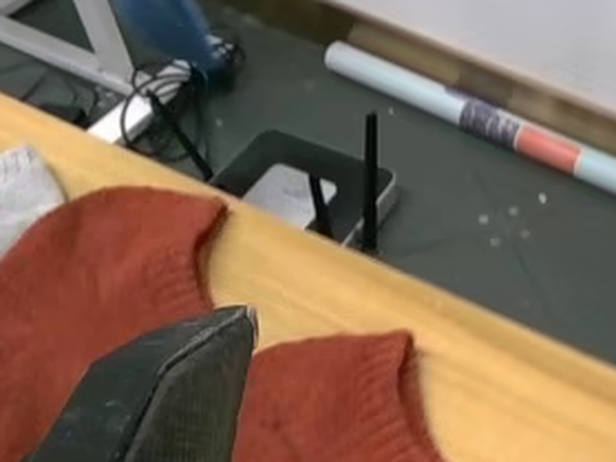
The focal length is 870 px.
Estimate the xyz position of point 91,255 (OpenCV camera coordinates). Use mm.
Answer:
(-75, 9, 320)

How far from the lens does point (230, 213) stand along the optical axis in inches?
13.06

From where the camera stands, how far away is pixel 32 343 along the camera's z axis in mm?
298

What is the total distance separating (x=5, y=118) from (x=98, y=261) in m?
0.108

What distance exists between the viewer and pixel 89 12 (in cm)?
134.2

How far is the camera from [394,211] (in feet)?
3.942

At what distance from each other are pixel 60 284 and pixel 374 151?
2.379ft

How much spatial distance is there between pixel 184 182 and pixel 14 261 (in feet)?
0.223

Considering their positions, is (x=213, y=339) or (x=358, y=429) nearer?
(x=213, y=339)

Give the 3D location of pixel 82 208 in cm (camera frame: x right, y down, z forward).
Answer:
(-8.1, -0.8, 33.2)

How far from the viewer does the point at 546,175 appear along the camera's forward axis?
3.990ft

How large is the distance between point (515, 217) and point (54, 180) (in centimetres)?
90.6

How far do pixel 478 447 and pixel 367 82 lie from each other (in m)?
1.163

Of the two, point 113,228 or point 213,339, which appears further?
point 113,228

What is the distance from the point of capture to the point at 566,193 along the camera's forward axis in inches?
46.82

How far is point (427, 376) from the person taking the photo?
0.879 feet

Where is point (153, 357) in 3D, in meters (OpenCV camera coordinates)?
(-0.014, 0.012, 0.086)

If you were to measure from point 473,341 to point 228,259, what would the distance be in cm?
9.5

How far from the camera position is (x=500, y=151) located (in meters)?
1.259

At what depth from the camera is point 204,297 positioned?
304mm
